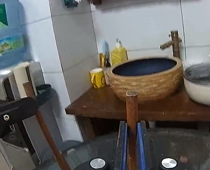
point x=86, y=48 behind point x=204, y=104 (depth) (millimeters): 481
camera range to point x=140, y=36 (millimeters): 1150
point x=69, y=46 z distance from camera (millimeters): 1048
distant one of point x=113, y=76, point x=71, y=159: point x=113, y=76
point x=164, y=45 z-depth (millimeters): 976
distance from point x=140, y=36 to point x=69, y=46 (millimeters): 444
